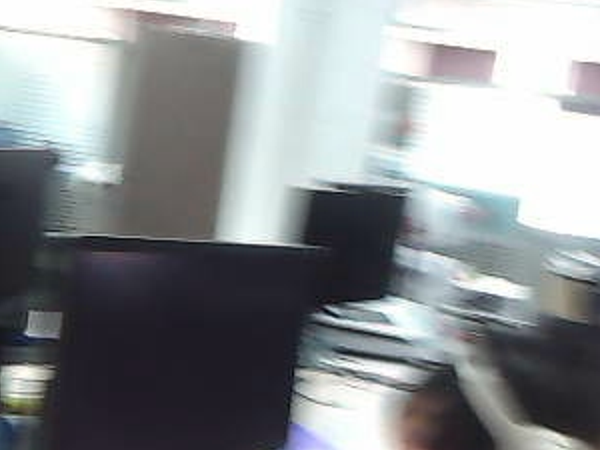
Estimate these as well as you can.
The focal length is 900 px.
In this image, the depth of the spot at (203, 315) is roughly 1.40 meters.
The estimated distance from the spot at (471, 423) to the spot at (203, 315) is 0.53 meters.
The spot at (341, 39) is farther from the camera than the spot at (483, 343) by 2.90 meters.
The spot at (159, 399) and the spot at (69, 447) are 0.19 meters apart.
